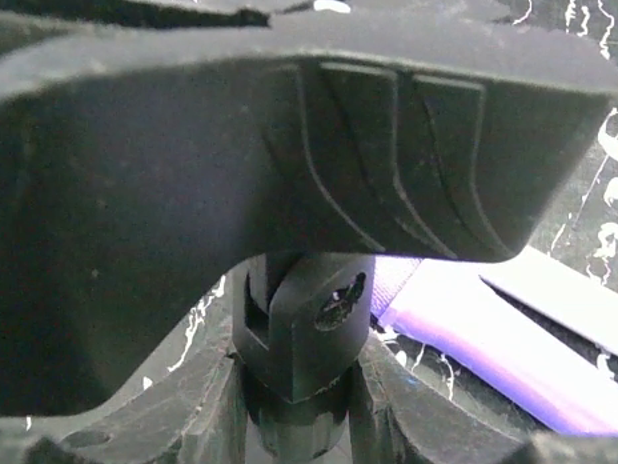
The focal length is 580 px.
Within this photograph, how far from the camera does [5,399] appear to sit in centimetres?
6.1

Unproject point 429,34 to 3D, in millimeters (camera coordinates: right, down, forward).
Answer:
(14, -22, 67)

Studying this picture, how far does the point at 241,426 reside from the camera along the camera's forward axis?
0.265 feet

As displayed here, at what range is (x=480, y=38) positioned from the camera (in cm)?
6.8

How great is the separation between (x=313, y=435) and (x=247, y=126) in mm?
78

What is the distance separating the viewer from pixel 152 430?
0.260ft

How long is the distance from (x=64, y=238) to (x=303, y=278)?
0.046 meters

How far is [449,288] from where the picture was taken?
0.249 meters

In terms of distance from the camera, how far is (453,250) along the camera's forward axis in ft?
0.258

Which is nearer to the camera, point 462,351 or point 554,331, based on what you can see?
point 462,351

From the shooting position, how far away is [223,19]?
0.203 feet

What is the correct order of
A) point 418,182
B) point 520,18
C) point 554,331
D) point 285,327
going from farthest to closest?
point 520,18 → point 554,331 → point 285,327 → point 418,182

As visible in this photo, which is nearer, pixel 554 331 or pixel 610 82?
pixel 610 82

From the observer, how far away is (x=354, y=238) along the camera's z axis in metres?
0.077

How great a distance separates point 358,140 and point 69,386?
43 millimetres

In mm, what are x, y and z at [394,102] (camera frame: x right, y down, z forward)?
(9, -14, 64)

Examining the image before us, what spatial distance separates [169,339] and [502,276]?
0.536ft

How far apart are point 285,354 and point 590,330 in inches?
8.55

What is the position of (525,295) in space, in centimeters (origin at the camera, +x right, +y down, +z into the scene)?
(10.4, 3.0, 27.4)

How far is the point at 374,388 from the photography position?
97 mm

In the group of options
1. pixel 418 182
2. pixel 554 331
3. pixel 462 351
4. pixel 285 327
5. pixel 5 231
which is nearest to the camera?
pixel 5 231

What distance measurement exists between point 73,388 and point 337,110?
0.142 feet

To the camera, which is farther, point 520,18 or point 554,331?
point 520,18
